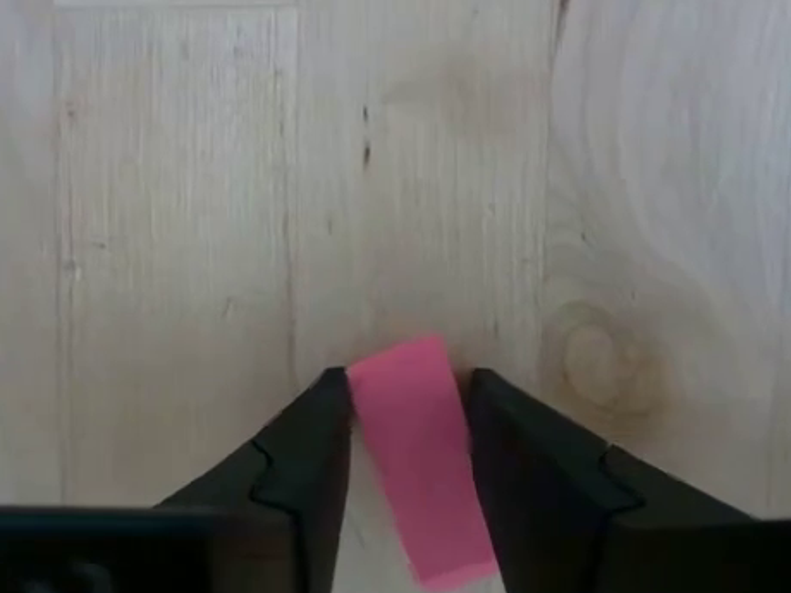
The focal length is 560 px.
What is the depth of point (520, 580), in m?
0.081
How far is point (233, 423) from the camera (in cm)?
10.1
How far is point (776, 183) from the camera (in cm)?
9.0
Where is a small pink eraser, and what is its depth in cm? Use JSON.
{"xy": [408, 404], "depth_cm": 9.4}
